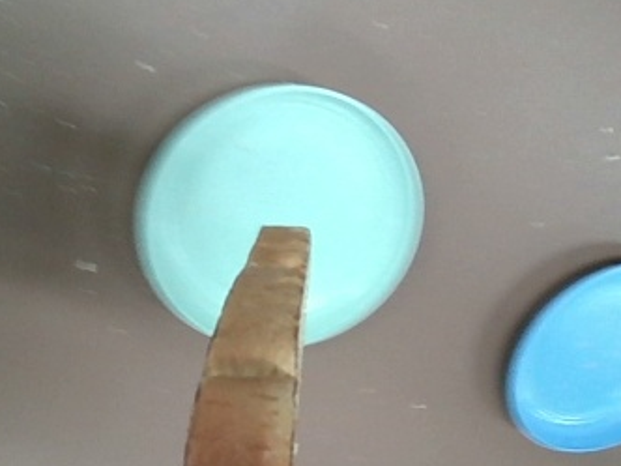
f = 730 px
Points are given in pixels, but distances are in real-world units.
Q: What distance is there between the point at column 601, row 242 and the point at column 324, row 377?
A: 26 cm
Q: Verify: the point at column 275, row 49 has smaller depth from the camera than the point at column 324, row 377. (Y/N)
A: Y
Q: Straight-line distance, the point at column 311, row 197 to the point at column 129, row 403?
A: 22 cm
Q: Okay, the point at column 311, row 197 versus the point at column 601, row 242: which one's closer to the camera?
A: The point at column 311, row 197
Q: Depth estimate for the point at column 171, row 345, please.
A: 56 cm
Q: What distance separates the point at column 131, row 320 from the camera?
A: 54 cm
